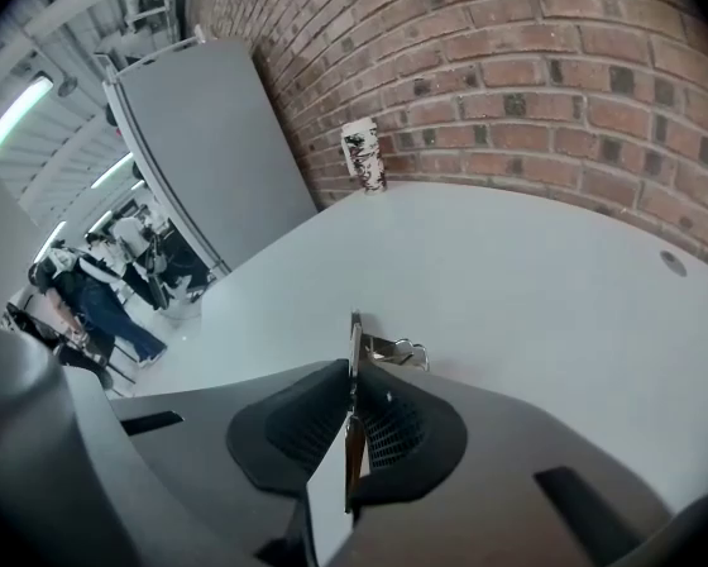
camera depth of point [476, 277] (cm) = 20
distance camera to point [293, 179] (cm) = 73
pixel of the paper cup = [364, 156]
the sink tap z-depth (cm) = not in frame
